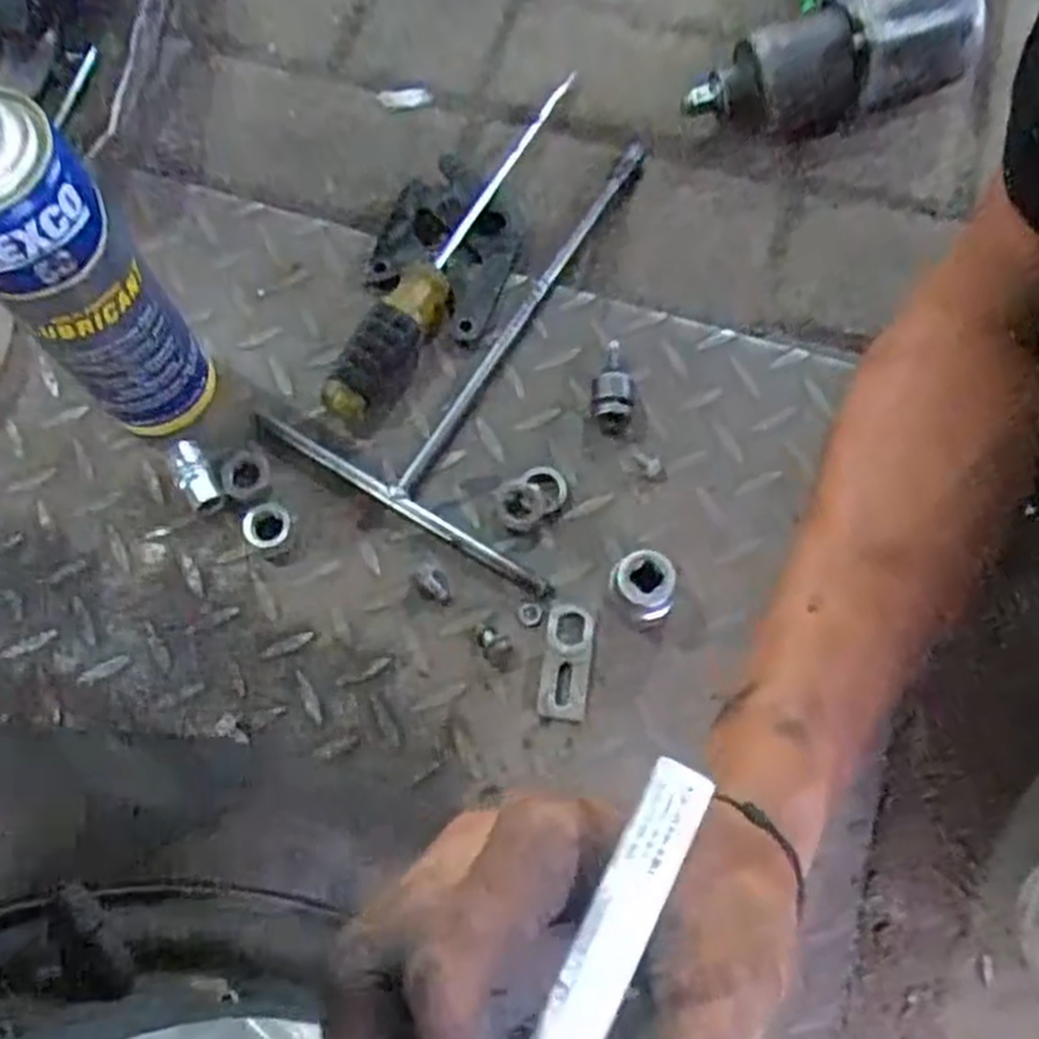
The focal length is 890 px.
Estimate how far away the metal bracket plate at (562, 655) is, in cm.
47.4
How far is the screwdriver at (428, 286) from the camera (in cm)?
54.4
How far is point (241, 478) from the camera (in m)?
0.498
